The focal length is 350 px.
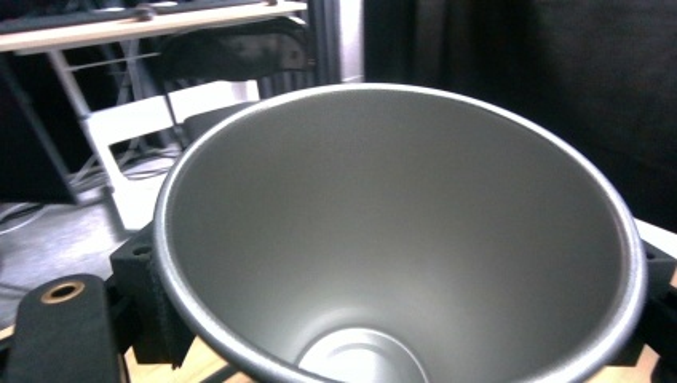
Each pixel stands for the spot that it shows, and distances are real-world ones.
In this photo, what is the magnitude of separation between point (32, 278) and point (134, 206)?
17.14 inches

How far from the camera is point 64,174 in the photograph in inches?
52.09

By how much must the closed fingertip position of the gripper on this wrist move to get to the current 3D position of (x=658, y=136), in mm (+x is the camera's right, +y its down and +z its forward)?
(872, -161, 835)

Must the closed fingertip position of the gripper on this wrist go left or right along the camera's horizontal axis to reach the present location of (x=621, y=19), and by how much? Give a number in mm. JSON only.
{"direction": "right", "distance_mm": 753}

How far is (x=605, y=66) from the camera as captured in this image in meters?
0.990

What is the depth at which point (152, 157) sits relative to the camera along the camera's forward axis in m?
1.912

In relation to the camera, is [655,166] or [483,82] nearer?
[655,166]

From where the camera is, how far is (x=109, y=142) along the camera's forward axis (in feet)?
5.013

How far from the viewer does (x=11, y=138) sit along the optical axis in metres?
1.243

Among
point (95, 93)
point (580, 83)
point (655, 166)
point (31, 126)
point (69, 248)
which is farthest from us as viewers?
point (95, 93)

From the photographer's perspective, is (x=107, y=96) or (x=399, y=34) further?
(x=107, y=96)

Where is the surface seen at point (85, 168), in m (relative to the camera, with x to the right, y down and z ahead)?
(-1.229, -0.115, 1.668)

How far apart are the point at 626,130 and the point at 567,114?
0.549ft

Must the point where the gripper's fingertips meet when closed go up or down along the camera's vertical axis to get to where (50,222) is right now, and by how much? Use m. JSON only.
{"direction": "down", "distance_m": 0.126}

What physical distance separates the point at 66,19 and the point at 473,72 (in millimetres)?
1429

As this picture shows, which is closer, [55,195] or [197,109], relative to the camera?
[55,195]

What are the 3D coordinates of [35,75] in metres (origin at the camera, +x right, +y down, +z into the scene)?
(-1.247, -0.479, 1.417)

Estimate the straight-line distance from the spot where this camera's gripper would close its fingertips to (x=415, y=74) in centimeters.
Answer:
147.2

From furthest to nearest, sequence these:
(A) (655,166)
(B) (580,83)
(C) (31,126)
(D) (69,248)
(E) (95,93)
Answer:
(E) (95,93) → (D) (69,248) → (C) (31,126) → (B) (580,83) → (A) (655,166)

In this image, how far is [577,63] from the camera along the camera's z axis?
41.08 inches

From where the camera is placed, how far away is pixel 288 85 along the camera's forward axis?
6.921 feet

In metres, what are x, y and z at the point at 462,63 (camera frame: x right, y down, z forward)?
(0.492, -0.514, 1.375)

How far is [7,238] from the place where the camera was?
1422 millimetres

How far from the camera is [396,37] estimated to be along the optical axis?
136.9cm

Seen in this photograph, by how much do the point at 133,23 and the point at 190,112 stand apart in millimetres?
528

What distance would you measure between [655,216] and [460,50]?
0.853m

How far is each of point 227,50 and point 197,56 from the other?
0.080 meters
